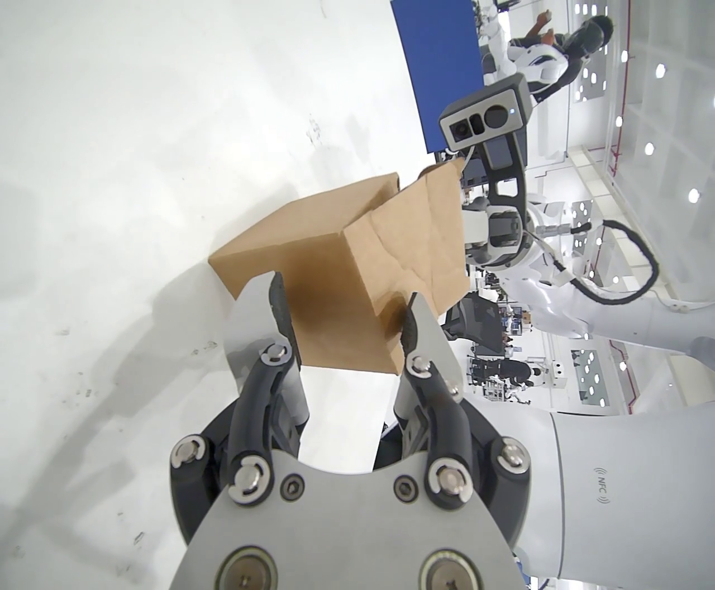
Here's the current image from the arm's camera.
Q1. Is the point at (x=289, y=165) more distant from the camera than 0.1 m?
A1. yes

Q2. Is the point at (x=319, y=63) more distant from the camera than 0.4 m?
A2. no

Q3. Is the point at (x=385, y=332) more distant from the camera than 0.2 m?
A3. no

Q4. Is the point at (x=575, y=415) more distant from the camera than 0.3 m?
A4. yes

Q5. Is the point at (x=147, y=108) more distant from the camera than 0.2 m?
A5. no

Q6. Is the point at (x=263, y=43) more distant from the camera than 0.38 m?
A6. no

